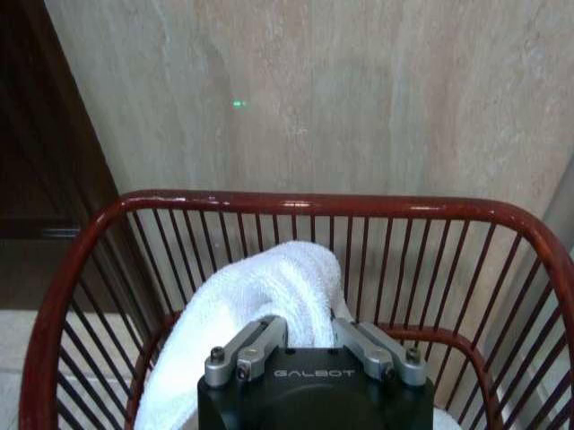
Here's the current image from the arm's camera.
pixel 300,81 observed depth: 28 cm
pixel 187,90 z-depth: 29 cm
camera-to-pixel 77,22 distance: 26 cm
camera range to pixel 259,134: 30 cm
pixel 393,82 to pixel 77,22 dist: 29 cm
pixel 393,82 range from camera: 27 cm
spatial distance pixel 297,112 to pixel 187,90: 11 cm
